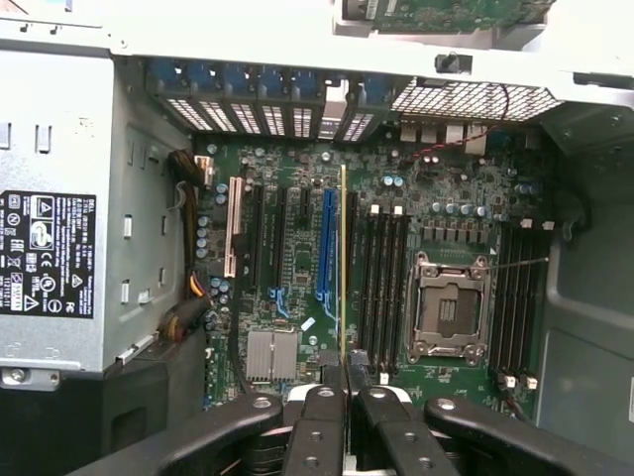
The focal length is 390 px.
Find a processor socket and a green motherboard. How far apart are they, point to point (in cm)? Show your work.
Processor socket: at (448, 295), depth ≈ 35.5 cm
Green motherboard: at (461, 208), depth ≈ 34.8 cm
Difference across the image ≈ 7.9 cm
Depth difference = 35.5 - 34.8 = 0.7 cm
Total distance = sqrt(difference across the image^2 + depth difference^2) = sqrt(7.9^2 + 0.7^2) = 7.9 cm
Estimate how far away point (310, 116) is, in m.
0.269
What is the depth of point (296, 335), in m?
0.351
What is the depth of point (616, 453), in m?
0.276
